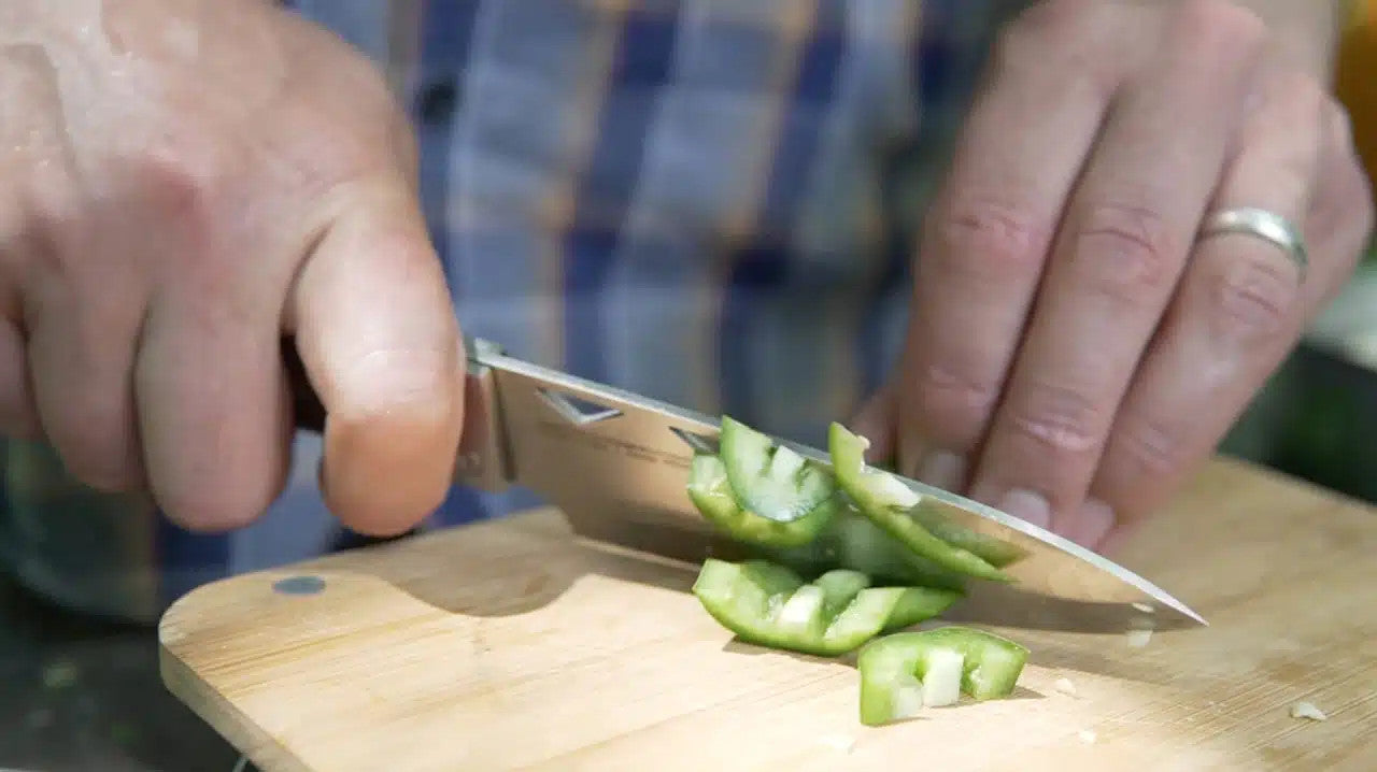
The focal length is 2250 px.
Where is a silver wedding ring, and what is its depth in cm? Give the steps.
Location: (1260, 230)
Edges: (1212, 214), (1304, 246)
Apparent span = √((1304 − 1212)² + (246 − 214)²) = 97 px
Actual span ≈ 2.1 cm
Depth = focal length × actual span / apparent span = 2250 × 2.1 / 97 = 48.7 cm
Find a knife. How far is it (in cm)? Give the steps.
Location: (655, 510)
Edges: (290, 372), (1200, 619)
Apparent span = √((1200 − 290)² + (619 − 372)²) = 943 px
Actual span ≈ 19.1 cm
Depth = focal length × actual span / apparent span = 2250 × 19.1 / 943 = 45.6 cm
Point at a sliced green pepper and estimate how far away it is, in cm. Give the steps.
Location: (809, 604)
Edges: (693, 590), (954, 601)
Apparent span = √((954 − 693)² + (601 − 590)²) = 261 px
Actual span ≈ 5.1 cm
Depth = focal length × actual span / apparent span = 2250 × 5.1 / 261 = 44.0 cm
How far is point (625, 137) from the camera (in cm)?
54.2
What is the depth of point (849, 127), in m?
0.563
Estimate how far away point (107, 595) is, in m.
0.519
